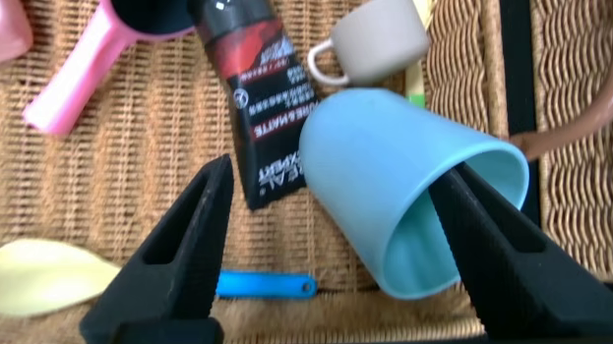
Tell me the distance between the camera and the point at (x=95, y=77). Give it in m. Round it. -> In camera coordinates, the point at (x=95, y=77) has a depth of 0.18 m.
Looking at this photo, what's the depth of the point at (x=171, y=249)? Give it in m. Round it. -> The photo places the point at (x=171, y=249) at a depth of 0.09 m.
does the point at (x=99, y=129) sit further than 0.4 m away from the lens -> no
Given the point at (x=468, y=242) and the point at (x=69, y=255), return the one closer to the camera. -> In the depth comparison of the point at (x=468, y=242) and the point at (x=69, y=255), the closer one is the point at (x=468, y=242).
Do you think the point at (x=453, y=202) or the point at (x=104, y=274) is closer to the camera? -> Of the point at (x=453, y=202) and the point at (x=104, y=274), the shallower in depth is the point at (x=453, y=202).
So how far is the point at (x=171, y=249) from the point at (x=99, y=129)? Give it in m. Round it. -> The Euclidean distance from the point at (x=171, y=249) to the point at (x=99, y=129) measures 0.15 m.
